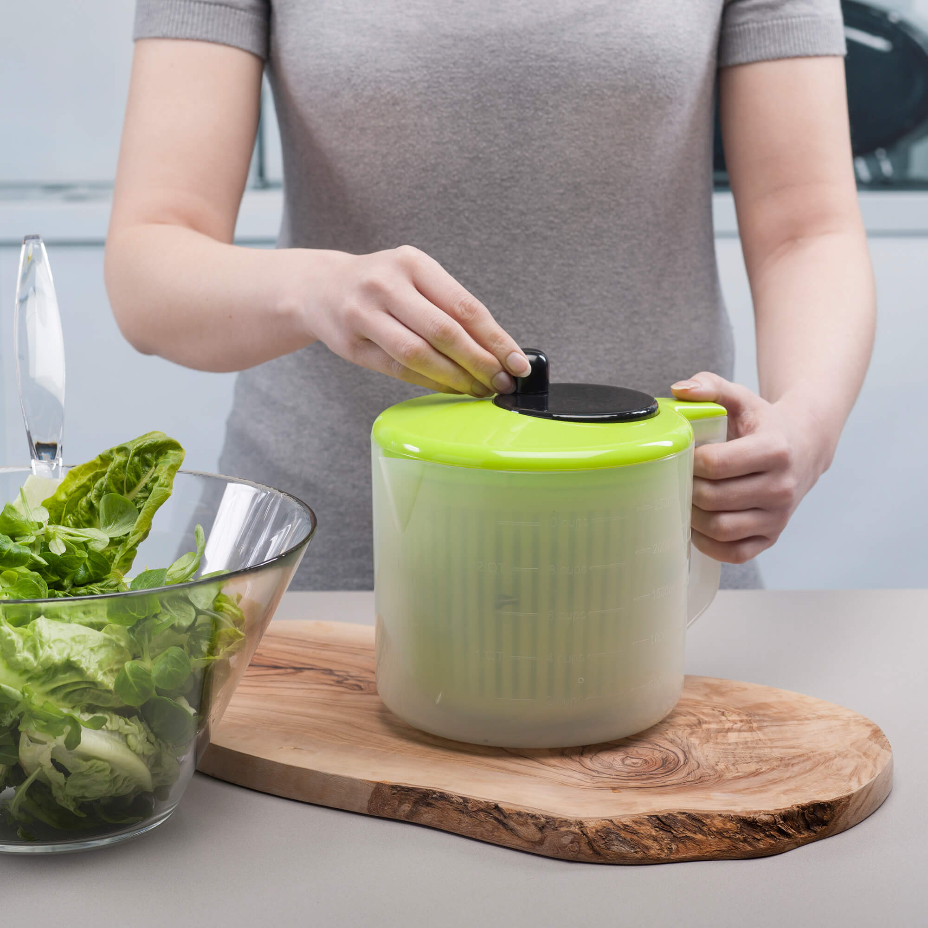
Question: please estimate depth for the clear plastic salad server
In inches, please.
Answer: 33.6

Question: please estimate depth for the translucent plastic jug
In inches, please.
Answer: 29.9

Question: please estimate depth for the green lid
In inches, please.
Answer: 29.7

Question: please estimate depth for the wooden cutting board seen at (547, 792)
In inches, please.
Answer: 30.2

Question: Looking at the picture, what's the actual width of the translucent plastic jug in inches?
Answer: 6.9

